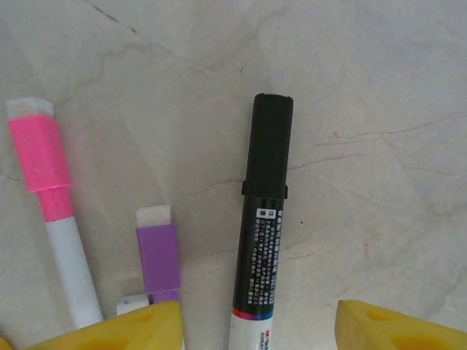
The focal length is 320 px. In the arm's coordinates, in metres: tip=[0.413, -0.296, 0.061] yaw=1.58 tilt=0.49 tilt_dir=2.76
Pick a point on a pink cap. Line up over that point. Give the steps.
Pink cap: at (39, 155)
Spot straight below the gripper: (246, 294)
Offset right in the picture ≈ -0.069 m
Offset up in the picture ≈ 0.050 m
Picture right, in the arm's axes = (cos(yaw), sin(yaw)) = (cos(1.58), sin(1.58)) = (-0.009, 1.000)
Picture up, in the arm's axes = (-sin(yaw), cos(yaw)) = (-1.000, -0.009)
Move = offset right × picture right + offset up × picture up = -0.069 × (-0.009, 1.000) + 0.050 × (-1.000, -0.009) = (-0.049, -0.069) m
Goal = tip + move = (0.413, -0.296) + (-0.049, -0.069) = (0.364, -0.365) m
Distance to move = √((-0.049)² + (-0.069)²) = 0.085 m
Lined up to begin with (within 0.02 m)? 0.085 ≥ 0.02, so no
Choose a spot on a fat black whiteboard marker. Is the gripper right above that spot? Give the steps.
Fat black whiteboard marker: at (260, 245)
Spot straight below the gripper: (246, 294)
Offset right in the picture ≈ 0.005 m
Offset up in the picture ≈ 0.018 m
Picture right, in the arm's axes = (cos(yaw), sin(yaw)) = (cos(1.58), sin(1.58)) = (-0.009, 1.000)
Picture up, in the arm's axes = (-sin(yaw), cos(yaw)) = (-1.000, -0.009)
Move = offset right × picture right + offset up × picture up = 0.005 × (-0.009, 1.000) + 0.018 × (-1.000, -0.009) = (-0.018, 0.005) m
Goal = tip + move = (0.413, -0.296) + (-0.018, 0.005) = (0.395, -0.291) m
Distance to move = √((-0.018)² + 0.005²) = 0.019 m
Lined up (within 0.02 m)? 0.019 < 0.02, so yes
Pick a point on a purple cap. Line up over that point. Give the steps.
Purple cap: at (157, 259)
Spot straight below the gripper: (246, 294)
Offset right in the picture ≈ -0.031 m
Offset up in the picture ≈ 0.013 m
Picture right, in the arm's axes = (cos(yaw), sin(yaw)) = (cos(1.58), sin(1.58)) = (-0.009, 1.000)
Picture up, in the arm's axes = (-sin(yaw), cos(yaw)) = (-1.000, -0.009)
Move = offset right × picture right + offset up × picture up = -0.031 × (-0.009, 1.000) + 0.013 × (-1.000, -0.009) = (-0.013, -0.031) m
Goal = tip + move = (0.413, -0.296) + (-0.013, -0.031) = (0.400, -0.327) m
Distance to move = √((-0.013)² + (-0.031)²) = 0.034 m
Lined up to begin with (within 0.02 m)? 0.034 ≥ 0.02, so no
